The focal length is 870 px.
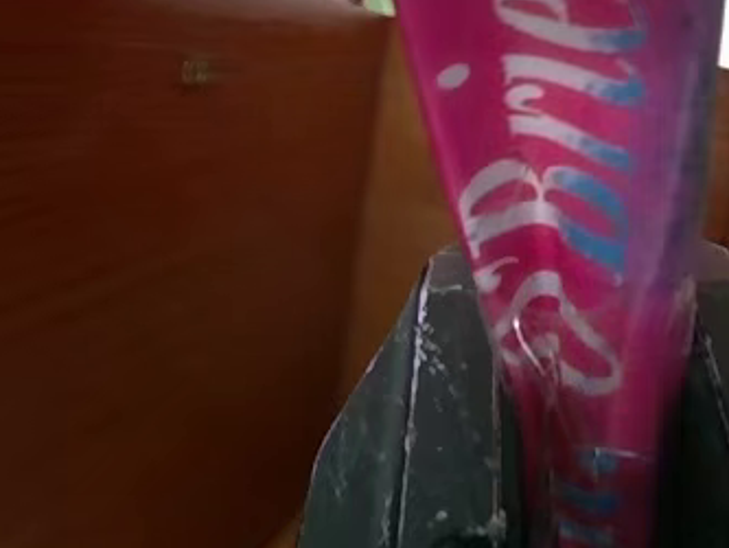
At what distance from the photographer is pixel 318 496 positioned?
0.210ft

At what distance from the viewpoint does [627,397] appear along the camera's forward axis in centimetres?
6.0

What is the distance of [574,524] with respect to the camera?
65mm

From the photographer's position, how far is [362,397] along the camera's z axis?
2.72 inches

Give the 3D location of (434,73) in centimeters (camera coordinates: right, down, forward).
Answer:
(0.5, -1.4, 5.8)

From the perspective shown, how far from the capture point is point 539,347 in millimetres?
61

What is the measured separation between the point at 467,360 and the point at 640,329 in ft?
0.049

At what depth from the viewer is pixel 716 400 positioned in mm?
62

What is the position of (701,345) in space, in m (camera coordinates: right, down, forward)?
(0.027, 0.006, 0.066)

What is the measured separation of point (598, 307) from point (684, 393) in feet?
0.041

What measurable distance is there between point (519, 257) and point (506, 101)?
0.011m

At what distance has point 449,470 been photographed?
0.201ft

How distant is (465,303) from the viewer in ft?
0.238

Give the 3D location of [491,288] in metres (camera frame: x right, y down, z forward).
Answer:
(0.009, 0.001, 0.062)

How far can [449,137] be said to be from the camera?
0.059 m
